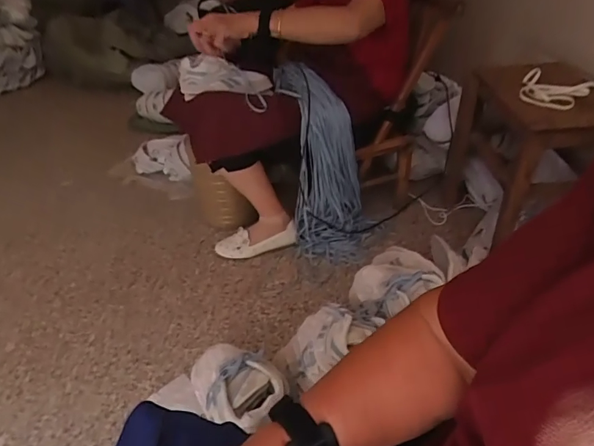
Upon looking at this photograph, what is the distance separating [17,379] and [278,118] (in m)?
0.818

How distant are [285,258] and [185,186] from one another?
0.465 metres

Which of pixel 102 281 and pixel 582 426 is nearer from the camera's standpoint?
pixel 582 426

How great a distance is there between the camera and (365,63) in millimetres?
970

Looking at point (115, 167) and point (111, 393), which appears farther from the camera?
point (115, 167)

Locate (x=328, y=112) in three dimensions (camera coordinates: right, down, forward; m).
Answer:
(0.076, -0.267, 1.071)

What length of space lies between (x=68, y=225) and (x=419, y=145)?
111.9 cm

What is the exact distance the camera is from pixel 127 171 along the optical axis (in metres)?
1.594

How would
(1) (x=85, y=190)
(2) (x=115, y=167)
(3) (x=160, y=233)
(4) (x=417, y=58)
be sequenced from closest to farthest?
(4) (x=417, y=58)
(3) (x=160, y=233)
(1) (x=85, y=190)
(2) (x=115, y=167)

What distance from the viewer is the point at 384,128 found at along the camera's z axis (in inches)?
45.64

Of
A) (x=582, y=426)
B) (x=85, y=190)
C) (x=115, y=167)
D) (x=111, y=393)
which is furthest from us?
(x=115, y=167)

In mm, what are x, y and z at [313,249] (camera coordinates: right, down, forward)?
(46, 72, 1217)

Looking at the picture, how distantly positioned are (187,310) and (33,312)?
0.394 metres

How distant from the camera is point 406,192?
4.308 ft

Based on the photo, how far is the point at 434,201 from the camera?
132.0 cm

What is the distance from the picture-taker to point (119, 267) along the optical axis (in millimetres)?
1265

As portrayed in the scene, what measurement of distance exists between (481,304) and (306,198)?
85.3 centimetres

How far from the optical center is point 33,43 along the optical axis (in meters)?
2.261

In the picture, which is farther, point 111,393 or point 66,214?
point 66,214

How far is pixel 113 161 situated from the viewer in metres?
1.707

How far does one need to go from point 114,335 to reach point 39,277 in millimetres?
336

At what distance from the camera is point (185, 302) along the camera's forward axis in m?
1.143

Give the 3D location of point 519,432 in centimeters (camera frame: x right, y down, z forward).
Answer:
(11.4, 10.8, 22.5)
